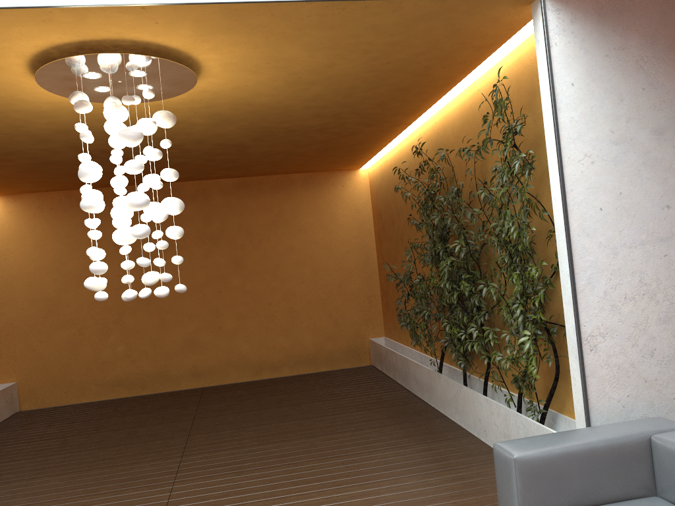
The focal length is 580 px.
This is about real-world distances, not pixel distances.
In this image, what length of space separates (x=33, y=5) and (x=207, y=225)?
5780mm

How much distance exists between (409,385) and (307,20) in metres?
4.70

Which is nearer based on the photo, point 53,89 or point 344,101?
point 53,89

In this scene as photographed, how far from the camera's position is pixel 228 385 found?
328 inches

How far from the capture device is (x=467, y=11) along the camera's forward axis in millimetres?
3466

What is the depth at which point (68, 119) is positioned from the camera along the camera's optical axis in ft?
15.9

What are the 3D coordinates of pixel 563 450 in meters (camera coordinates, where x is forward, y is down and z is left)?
(2.64, 0.89, -1.02)

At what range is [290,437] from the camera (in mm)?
5462

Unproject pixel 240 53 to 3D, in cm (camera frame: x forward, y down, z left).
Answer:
(376, -129, 62)

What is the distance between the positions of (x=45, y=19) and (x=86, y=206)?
1.06m

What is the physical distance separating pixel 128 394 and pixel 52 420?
1.21 m

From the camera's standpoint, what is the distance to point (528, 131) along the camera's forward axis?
4116 millimetres

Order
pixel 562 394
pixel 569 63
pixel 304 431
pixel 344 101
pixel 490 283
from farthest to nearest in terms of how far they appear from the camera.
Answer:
pixel 304 431
pixel 344 101
pixel 490 283
pixel 562 394
pixel 569 63

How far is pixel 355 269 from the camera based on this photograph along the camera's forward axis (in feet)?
29.2

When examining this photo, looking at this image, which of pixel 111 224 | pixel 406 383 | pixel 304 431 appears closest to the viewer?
pixel 304 431

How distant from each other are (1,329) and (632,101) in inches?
319

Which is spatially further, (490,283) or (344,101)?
(344,101)

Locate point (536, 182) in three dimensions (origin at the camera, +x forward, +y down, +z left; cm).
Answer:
(407, -49, -139)

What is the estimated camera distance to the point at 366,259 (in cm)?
894

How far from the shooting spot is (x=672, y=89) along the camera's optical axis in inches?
136

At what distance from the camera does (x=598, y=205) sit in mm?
3340

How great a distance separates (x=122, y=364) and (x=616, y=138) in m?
7.15

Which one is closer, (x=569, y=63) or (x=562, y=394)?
(x=569, y=63)
